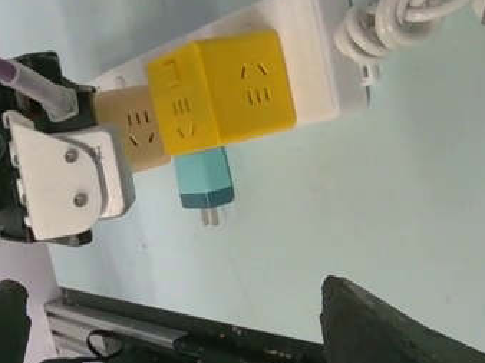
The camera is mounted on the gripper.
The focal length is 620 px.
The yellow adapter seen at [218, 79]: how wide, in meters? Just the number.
0.080
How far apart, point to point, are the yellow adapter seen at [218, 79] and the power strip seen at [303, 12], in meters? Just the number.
0.061
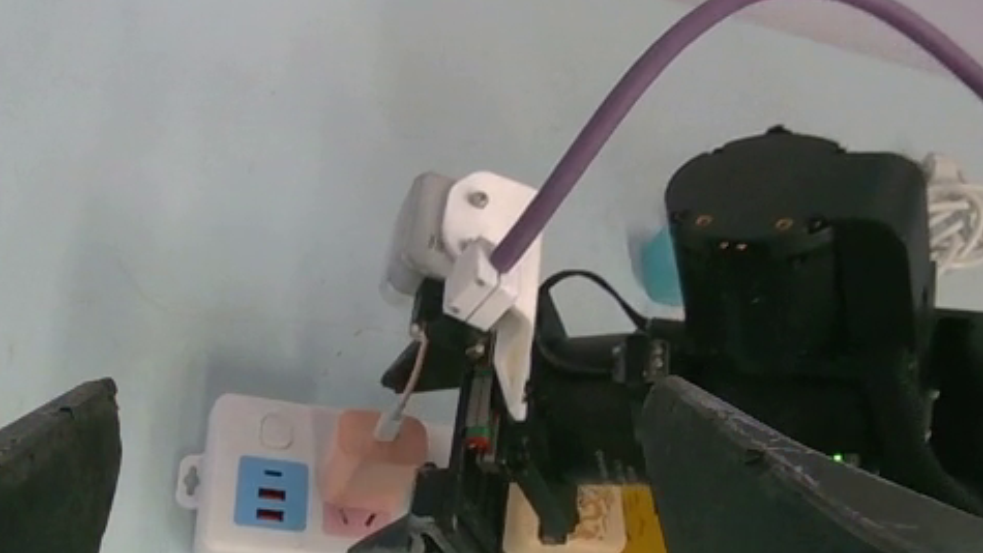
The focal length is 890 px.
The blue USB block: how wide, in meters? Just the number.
0.034
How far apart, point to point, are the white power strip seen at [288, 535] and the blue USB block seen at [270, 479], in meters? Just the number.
0.028
